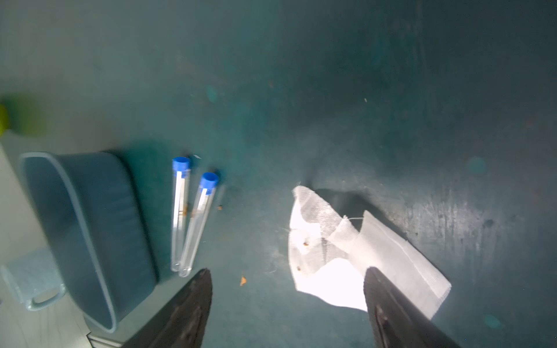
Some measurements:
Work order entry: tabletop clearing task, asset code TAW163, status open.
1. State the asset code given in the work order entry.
The asset code is TAW163.
2. How much reach is still needed along the approach axis to get level with the crumpled white gauze wipe at pixel 346,250, in cm?
It's 5.0 cm.
3. Is the pointing axis of your fingers within 2.6 cm of the crumpled white gauze wipe at pixel 346,250? Yes or no?
No.
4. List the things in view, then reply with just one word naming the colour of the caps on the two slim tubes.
Blue
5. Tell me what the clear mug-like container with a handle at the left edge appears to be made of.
Clear plastic or glass
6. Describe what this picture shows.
A dark gripper reaches over a dark green surface toward a crumpled white piece of material, with two slim capped tubes and an open bin-like container to the left.
